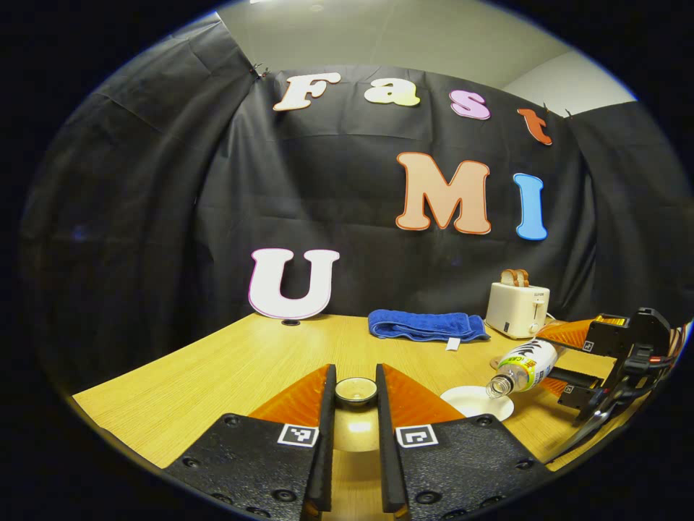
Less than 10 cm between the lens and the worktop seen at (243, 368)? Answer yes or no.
no

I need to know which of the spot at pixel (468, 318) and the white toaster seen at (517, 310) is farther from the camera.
the spot at pixel (468, 318)

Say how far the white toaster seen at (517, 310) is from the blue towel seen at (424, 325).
29.0 cm

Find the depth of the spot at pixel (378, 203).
80.6 cm

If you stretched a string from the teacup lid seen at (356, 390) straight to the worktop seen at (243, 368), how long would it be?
29.7 cm

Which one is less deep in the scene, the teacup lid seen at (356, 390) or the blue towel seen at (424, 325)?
the teacup lid

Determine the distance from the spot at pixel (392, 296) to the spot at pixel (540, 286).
66.6 cm

